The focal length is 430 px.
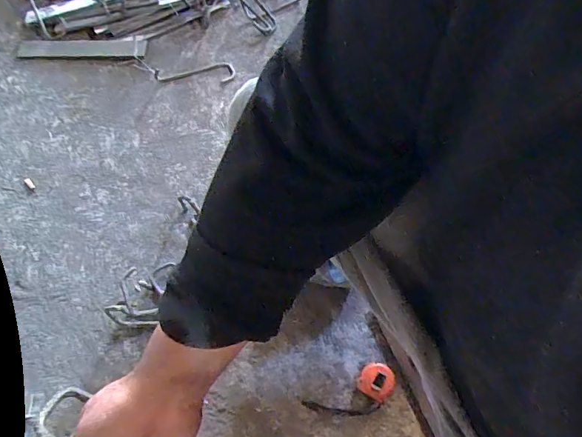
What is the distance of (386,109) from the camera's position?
0.907 ft

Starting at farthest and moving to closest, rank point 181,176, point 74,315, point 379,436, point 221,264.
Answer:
point 181,176 > point 74,315 > point 379,436 > point 221,264

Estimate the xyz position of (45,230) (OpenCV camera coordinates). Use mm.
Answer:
(-535, 27, 937)

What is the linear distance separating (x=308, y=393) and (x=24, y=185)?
77.5cm

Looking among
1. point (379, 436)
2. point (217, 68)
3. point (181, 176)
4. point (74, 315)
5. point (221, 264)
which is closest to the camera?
point (221, 264)

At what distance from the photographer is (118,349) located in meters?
0.836

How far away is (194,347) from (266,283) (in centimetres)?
8.2

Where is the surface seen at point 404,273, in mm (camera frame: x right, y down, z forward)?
(110, 53, 412)

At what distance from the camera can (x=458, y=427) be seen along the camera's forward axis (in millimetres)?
390

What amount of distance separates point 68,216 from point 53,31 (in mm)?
578

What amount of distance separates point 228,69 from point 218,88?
0.195ft

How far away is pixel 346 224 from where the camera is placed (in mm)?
341

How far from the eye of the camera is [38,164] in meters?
1.008

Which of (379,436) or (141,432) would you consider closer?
(141,432)

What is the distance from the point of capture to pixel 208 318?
0.355m

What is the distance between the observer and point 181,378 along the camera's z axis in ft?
1.218

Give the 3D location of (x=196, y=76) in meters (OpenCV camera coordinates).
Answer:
(-0.241, -0.362, 1.090)

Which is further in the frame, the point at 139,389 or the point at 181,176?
the point at 181,176

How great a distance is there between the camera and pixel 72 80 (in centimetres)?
109.7

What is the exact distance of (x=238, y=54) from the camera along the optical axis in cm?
111.9

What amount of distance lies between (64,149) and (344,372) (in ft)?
2.683

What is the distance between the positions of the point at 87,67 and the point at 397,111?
3.523 ft

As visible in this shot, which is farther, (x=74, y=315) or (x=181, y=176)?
(x=181, y=176)
